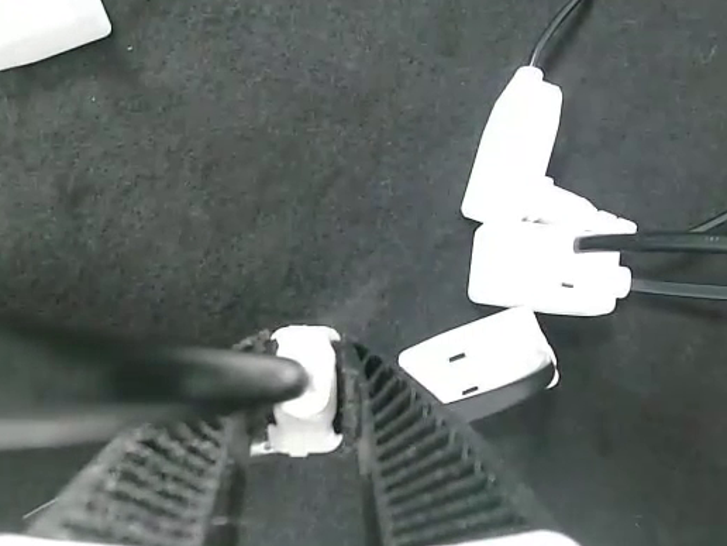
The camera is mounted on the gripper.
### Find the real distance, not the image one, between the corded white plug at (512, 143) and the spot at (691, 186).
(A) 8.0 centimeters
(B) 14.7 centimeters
(A)

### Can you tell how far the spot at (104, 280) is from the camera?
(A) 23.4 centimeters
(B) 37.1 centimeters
(A)

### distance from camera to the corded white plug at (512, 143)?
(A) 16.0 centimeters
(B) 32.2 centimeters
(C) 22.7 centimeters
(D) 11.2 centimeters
(C)

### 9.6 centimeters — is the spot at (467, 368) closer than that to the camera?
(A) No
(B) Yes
(A)

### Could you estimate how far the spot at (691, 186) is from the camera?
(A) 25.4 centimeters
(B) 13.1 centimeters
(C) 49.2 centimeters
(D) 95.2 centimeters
(A)

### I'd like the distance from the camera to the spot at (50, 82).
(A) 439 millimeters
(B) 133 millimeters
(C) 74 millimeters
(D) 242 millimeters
(D)

